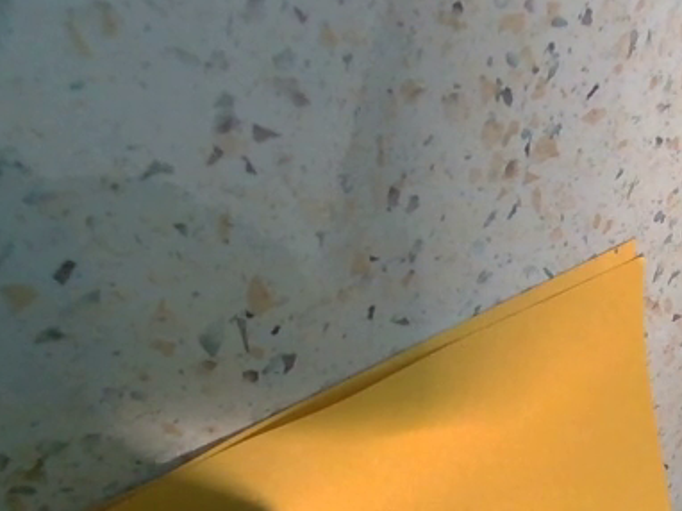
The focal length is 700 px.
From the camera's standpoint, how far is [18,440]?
0.221 ft

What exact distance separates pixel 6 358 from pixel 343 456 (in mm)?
44

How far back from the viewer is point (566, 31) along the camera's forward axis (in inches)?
3.50

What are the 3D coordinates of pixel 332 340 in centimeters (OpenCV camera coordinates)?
(-0.1, 1.0, 8.4)

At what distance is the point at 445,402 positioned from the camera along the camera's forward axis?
0.326 ft

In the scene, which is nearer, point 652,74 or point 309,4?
point 309,4

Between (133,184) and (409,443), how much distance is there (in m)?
0.05

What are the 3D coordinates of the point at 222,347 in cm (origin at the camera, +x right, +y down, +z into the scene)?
(-1.3, 1.0, 7.6)

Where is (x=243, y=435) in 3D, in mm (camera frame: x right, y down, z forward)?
(-11, 21, 82)

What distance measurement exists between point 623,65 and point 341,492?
0.07 meters

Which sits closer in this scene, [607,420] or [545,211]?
[545,211]

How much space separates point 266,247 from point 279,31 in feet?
0.07

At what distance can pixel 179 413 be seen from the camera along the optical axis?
0.08 m

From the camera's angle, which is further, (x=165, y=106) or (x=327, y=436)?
(x=327, y=436)

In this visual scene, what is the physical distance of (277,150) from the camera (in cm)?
7.3

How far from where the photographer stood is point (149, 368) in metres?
0.07

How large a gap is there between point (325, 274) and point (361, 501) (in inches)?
1.42

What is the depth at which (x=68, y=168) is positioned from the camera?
0.205 feet

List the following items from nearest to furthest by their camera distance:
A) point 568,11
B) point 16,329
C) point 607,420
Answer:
1. point 16,329
2. point 568,11
3. point 607,420

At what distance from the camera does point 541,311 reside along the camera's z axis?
0.346 ft

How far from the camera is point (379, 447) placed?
0.10 meters

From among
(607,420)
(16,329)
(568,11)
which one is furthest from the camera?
(607,420)
